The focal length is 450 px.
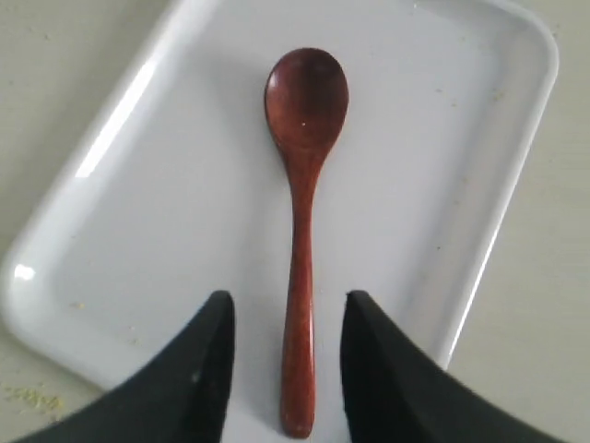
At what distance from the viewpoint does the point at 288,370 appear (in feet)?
0.66

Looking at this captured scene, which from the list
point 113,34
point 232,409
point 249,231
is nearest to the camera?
point 232,409

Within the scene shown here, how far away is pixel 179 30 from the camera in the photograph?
0.24m

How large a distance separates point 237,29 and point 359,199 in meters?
0.11

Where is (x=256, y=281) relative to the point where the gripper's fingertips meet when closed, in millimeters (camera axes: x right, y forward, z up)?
(-17, 93, -5)

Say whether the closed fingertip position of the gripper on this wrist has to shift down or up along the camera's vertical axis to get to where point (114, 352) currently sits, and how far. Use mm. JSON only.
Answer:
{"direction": "down", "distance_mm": 33}

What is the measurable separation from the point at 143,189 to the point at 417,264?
0.14 metres

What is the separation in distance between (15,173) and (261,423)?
0.17m

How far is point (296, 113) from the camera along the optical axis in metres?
0.22

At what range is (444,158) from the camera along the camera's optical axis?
0.23 meters

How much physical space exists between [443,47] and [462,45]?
1.0 cm

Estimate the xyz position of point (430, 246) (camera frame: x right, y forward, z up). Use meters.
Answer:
(0.066, 0.219, -0.021)

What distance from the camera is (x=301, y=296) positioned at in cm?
20.7

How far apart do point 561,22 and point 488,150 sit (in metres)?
0.09

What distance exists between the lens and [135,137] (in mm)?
228

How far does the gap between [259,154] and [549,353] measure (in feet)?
0.54

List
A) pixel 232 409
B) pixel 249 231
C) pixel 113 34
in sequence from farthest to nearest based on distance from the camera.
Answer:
pixel 113 34
pixel 249 231
pixel 232 409

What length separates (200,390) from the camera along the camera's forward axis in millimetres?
74

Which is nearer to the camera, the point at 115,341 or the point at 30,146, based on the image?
the point at 115,341

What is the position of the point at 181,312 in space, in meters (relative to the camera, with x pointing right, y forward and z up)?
(-0.051, 0.209, -0.050)

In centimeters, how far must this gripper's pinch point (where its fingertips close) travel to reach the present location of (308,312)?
8.7

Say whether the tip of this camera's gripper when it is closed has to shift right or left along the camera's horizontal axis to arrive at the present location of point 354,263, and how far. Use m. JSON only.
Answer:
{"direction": "right", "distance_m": 0.030}

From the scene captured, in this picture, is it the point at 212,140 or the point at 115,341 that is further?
the point at 212,140

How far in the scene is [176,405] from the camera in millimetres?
68

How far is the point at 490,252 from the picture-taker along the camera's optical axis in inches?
8.77

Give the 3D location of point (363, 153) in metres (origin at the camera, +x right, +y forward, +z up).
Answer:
(0.036, 0.230, 0.025)

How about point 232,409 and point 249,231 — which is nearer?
point 232,409
